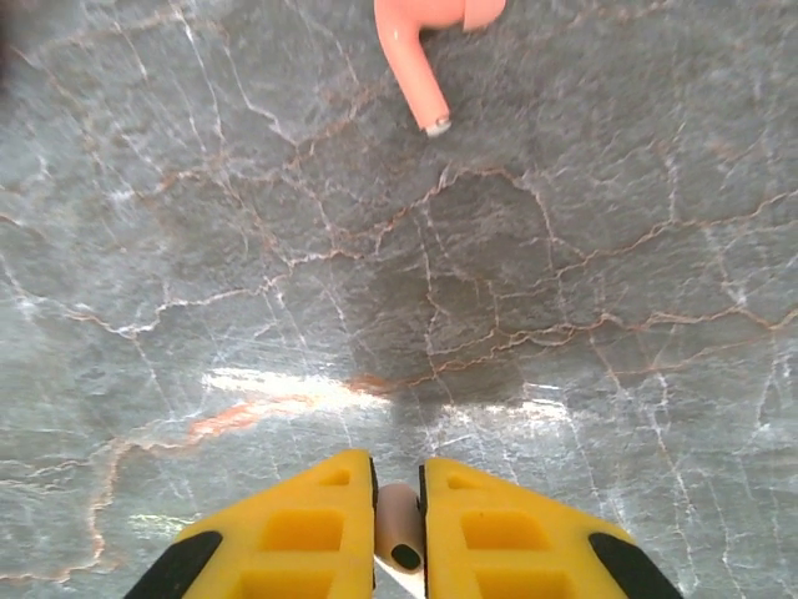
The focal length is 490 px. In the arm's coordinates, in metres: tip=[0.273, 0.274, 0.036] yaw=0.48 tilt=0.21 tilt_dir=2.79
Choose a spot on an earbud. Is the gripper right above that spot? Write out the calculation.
Earbud: pixel (399, 534)
Spot straight below the gripper: (418, 420)
Error right in the picture ≈ -0.001 m
Error up in the picture ≈ -0.008 m
Picture right, in the arm's axes = (cos(yaw), sin(yaw)) = (cos(0.48), sin(0.48)) = (0.887, 0.462)
Picture up, in the arm's axes = (-sin(yaw), cos(yaw)) = (-0.462, 0.887)
Move = error right × picture right + error up × picture up = -0.001 × (0.887, 0.462) + (-0.008) × (-0.462, 0.887) = (0.003, -0.008) m
New position = tip + move = (0.273, 0.274) + (0.003, -0.008) = (0.276, 0.266) m
Length of the move = √(0.003² + (-0.008)²) = 0.009 m
Lined up (within 0.02 m)? 0.009 < 0.02, so yes
